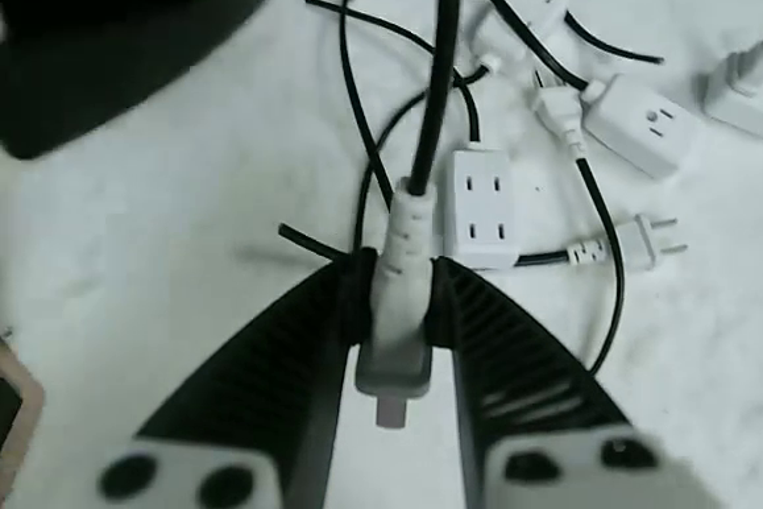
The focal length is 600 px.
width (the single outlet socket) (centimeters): 4.6
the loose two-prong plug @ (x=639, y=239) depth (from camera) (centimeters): 26.0
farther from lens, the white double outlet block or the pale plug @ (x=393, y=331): white double outlet block
